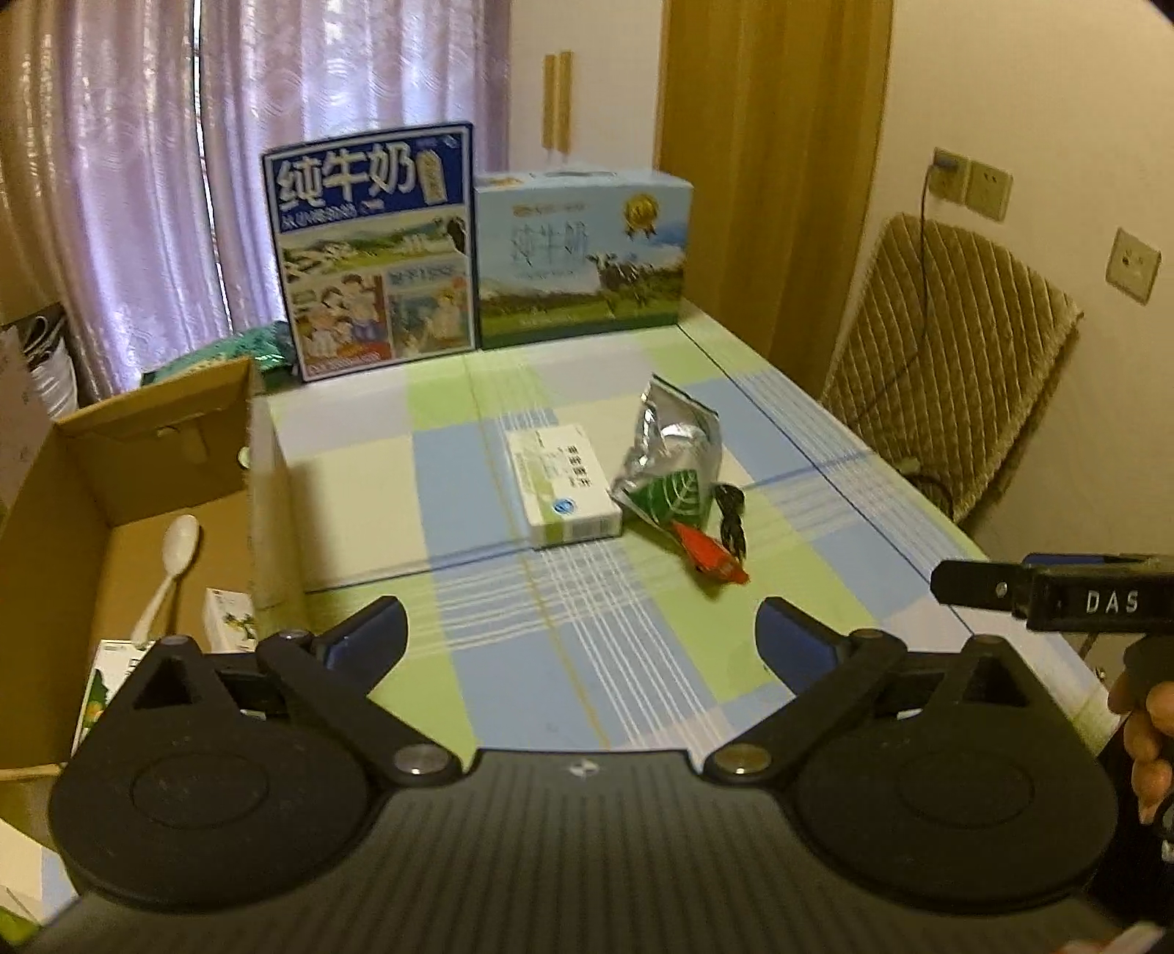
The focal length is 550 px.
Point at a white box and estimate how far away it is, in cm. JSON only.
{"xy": [566, 489], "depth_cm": 42.9}
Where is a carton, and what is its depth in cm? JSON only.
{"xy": [147, 470], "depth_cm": 37.0}
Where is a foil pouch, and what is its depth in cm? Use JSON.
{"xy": [672, 463], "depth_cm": 43.0}
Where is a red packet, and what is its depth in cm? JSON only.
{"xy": [709, 558], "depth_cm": 35.8}
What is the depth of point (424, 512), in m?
0.436
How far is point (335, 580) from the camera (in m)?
0.374
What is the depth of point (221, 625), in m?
0.272
